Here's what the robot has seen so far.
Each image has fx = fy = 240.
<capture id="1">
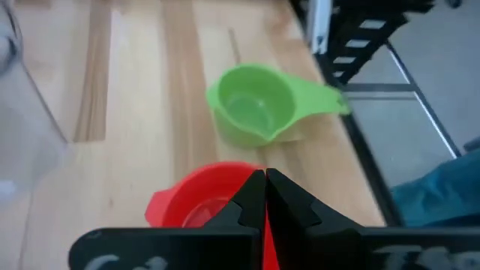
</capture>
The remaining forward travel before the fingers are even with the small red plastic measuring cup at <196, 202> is 3.8 cm.
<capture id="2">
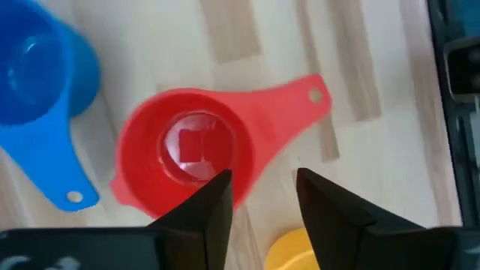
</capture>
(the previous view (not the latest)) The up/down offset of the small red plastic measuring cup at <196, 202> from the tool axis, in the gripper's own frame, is 3.8 cm down.
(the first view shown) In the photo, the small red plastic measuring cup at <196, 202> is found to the left of the gripper.
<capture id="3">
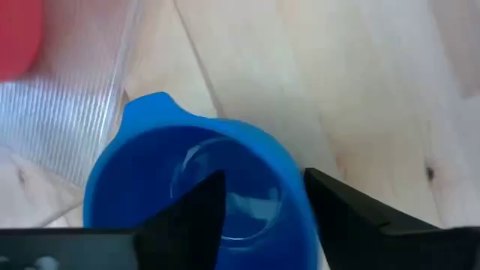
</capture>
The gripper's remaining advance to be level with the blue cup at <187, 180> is 1.1 cm.
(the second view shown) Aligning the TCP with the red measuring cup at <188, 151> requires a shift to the left.
